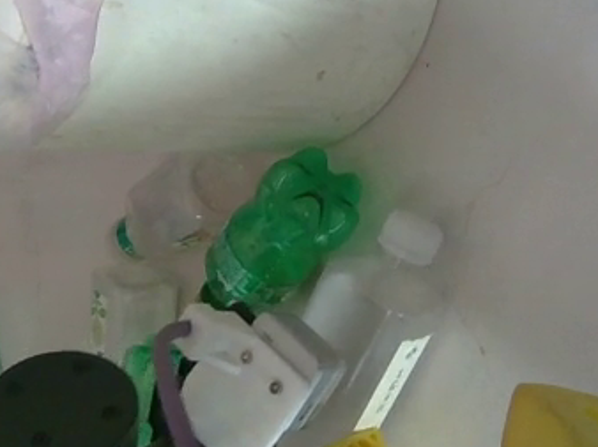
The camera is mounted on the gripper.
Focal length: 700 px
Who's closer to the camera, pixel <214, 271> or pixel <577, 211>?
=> pixel <577, 211>
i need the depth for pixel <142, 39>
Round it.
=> about 27 centimeters
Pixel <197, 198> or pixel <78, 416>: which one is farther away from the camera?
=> pixel <197, 198>
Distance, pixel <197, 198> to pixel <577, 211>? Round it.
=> about 23 centimeters
